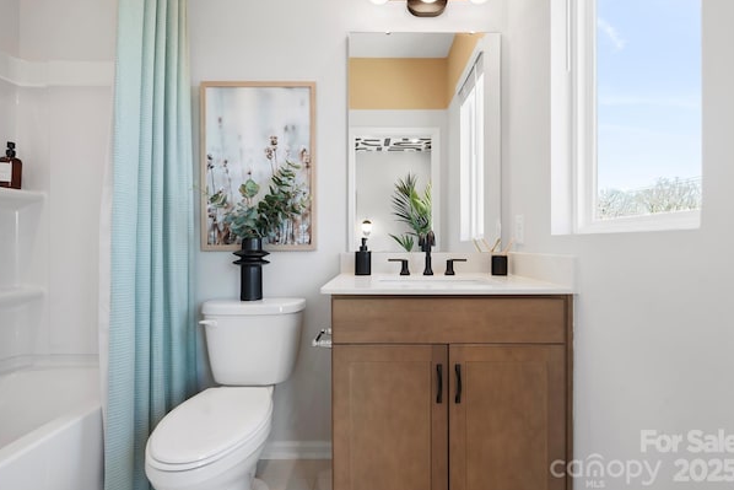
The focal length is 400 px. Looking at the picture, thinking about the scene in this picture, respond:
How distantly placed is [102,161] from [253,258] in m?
0.96

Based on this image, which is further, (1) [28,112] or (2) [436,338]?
(1) [28,112]

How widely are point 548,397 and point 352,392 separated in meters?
0.64

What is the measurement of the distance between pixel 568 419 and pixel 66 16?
9.25ft

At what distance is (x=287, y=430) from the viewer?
2015mm

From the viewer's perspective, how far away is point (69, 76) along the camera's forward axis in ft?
6.56

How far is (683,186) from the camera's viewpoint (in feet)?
3.18

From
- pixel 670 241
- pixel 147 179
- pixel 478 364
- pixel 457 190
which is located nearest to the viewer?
pixel 670 241

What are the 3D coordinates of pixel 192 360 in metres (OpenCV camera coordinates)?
(-0.81, 0.53, 1.89)

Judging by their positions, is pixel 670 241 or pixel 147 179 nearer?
pixel 670 241

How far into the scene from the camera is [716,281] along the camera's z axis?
82cm

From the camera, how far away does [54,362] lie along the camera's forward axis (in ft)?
6.55

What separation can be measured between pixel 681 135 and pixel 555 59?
671 millimetres

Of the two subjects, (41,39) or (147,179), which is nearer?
(147,179)

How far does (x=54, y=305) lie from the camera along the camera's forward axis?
79.3 inches

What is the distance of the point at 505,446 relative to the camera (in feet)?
4.31

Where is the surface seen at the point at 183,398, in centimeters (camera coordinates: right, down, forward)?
(-81, 68, 181)

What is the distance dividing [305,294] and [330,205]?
1.50ft

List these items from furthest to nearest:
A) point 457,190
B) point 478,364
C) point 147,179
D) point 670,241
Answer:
point 457,190
point 147,179
point 478,364
point 670,241

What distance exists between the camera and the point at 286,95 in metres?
1.98

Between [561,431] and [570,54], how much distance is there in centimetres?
131

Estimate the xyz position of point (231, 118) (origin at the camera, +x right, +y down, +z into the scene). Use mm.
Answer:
(-665, -621, 1982)

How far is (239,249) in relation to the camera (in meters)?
1.99
